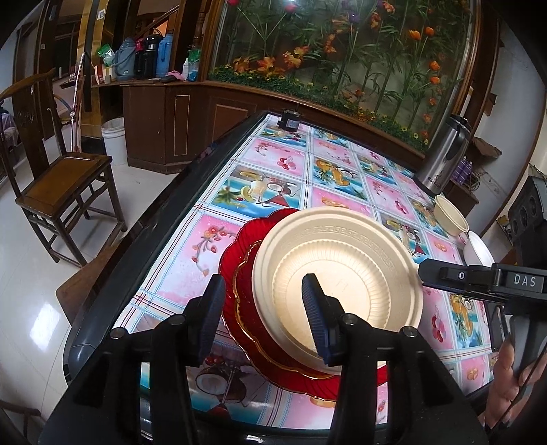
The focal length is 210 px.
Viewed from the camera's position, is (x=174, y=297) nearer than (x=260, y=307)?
No

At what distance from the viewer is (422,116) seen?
3.521ft

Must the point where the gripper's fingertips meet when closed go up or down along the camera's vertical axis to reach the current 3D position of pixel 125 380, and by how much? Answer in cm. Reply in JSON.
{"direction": "down", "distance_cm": 1.7}

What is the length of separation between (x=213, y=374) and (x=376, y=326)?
142mm

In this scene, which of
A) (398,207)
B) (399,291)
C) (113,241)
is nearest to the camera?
(399,291)

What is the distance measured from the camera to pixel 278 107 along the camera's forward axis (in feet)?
3.96

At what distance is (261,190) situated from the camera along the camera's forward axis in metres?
0.34

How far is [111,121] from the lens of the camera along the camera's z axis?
1.33 metres

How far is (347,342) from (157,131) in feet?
5.26

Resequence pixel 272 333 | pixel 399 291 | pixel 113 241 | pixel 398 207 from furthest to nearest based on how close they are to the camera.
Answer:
pixel 113 241 → pixel 398 207 → pixel 399 291 → pixel 272 333

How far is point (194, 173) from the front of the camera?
330 mm

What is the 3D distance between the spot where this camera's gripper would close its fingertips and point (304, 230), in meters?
0.07

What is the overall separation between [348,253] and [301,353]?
11.7 cm

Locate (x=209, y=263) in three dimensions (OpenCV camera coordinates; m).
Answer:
(-0.058, 0.041, 0.220)

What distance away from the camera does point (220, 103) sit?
4.080 feet

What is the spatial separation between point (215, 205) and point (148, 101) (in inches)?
54.02

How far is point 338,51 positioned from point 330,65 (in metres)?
0.12

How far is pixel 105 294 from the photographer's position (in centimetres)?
15.5

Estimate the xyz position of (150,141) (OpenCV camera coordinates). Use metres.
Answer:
(-0.836, -0.618, 1.329)

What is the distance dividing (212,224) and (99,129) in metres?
1.97

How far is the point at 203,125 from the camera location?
137.3 cm

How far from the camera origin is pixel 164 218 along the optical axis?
0.811 ft

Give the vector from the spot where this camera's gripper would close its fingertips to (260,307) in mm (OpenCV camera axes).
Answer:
(-1, 18, -4)

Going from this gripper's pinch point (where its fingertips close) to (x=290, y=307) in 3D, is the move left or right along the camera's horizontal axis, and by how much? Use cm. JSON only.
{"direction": "right", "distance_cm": 2.3}

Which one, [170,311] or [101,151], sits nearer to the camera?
[170,311]

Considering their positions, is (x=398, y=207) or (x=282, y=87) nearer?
(x=398, y=207)

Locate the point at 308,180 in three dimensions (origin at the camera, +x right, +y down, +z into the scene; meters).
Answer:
(0.087, -0.083, 0.390)
